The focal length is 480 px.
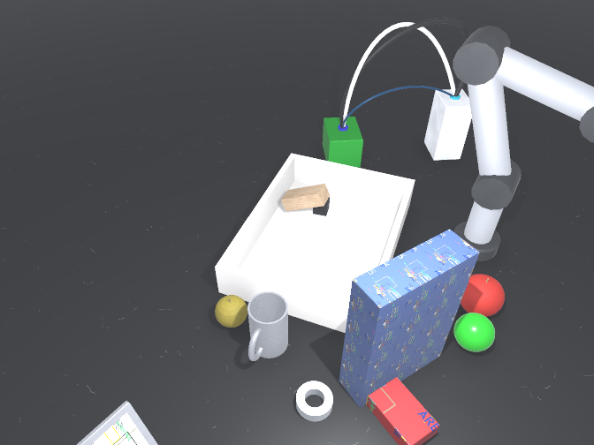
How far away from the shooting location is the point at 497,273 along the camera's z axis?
1001mm

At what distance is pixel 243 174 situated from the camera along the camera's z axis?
1240 millimetres

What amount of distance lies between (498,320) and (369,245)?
28.8 centimetres

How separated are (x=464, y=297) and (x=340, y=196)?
396 mm

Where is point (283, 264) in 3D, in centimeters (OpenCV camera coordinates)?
(-2.9, 8.8, 100.8)

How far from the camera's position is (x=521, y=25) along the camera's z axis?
1.969 meters

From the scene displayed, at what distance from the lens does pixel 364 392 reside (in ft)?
2.474

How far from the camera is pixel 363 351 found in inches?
27.30

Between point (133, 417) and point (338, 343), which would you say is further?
point (338, 343)

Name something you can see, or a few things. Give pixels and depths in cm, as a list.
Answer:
- block (305, 197): 105.8 cm
- ball (474, 332): 82.5 cm
- mug (268, 332): 79.6 cm
- box (401, 414): 74.7 cm

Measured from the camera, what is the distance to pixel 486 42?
2.510 feet

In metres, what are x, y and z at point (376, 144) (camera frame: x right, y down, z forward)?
(0.217, -0.216, 1.343)

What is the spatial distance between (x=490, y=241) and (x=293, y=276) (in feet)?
1.362

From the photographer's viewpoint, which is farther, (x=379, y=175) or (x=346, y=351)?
(x=379, y=175)

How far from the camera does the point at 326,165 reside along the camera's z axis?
114.9cm

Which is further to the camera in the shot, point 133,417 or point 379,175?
point 379,175

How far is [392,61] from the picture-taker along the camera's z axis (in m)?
1.729

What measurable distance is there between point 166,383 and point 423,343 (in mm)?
430
